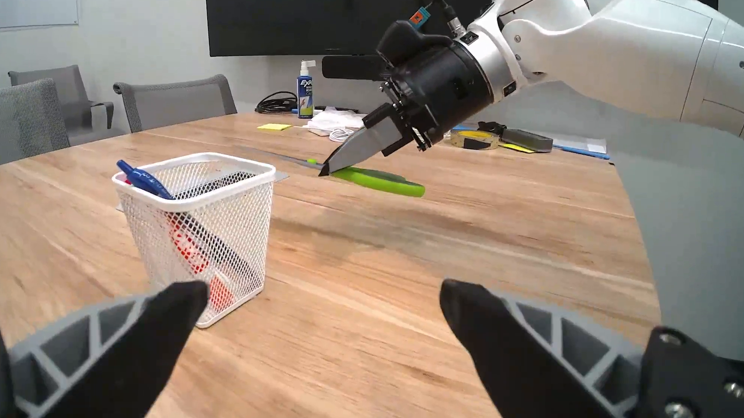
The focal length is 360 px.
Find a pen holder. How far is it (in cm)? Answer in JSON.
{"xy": [208, 234], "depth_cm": 24.0}
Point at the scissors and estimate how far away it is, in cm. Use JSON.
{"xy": [368, 178], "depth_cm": 35.6}
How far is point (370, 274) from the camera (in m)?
0.341
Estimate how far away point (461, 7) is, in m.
0.955
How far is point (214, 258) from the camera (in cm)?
25.2
